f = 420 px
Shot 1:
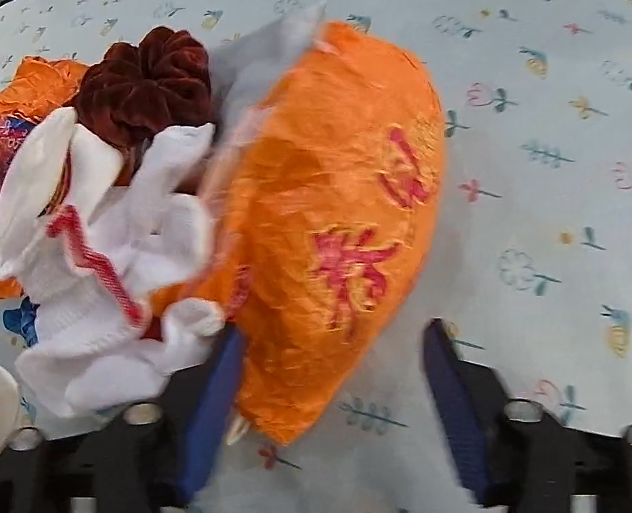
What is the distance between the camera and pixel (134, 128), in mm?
131
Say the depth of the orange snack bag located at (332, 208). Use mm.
109
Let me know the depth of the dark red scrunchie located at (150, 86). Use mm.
137
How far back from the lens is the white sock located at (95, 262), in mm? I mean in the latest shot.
115
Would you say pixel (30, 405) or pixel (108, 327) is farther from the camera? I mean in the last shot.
pixel (30, 405)
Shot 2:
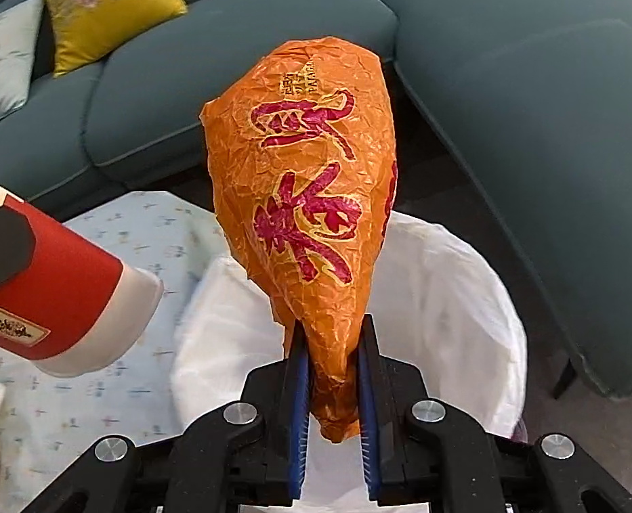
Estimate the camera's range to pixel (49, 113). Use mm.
822
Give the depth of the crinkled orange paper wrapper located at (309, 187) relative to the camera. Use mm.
117
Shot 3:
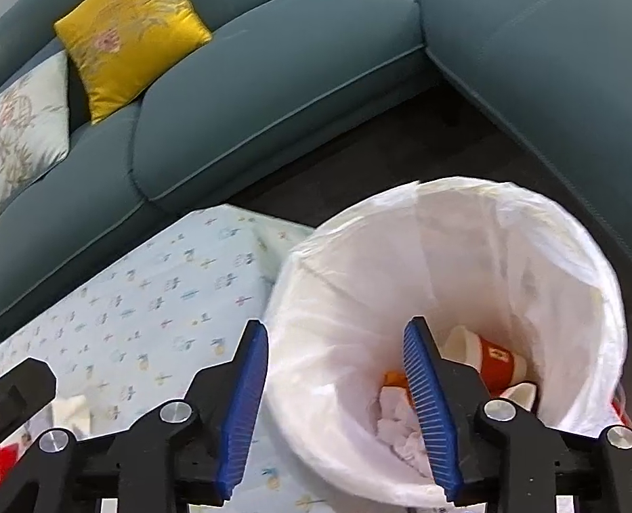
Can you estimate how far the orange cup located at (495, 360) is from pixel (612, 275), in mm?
209
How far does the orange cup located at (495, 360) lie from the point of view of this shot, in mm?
413
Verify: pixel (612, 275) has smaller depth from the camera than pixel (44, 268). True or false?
True.
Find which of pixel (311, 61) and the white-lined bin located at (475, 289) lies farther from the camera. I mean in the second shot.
white-lined bin located at (475, 289)
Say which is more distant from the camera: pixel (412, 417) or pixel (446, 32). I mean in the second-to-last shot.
pixel (446, 32)
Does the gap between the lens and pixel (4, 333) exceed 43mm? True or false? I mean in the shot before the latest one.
True.
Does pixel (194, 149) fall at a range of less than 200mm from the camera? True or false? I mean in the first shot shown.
True.
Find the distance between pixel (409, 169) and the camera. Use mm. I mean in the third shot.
1008
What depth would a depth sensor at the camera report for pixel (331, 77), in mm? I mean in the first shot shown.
112
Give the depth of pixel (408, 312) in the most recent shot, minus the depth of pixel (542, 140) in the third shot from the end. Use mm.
275
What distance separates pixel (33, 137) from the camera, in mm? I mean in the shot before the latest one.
788
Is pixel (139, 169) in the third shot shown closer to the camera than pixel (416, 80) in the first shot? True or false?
False.
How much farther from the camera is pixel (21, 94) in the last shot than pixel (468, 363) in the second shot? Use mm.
663
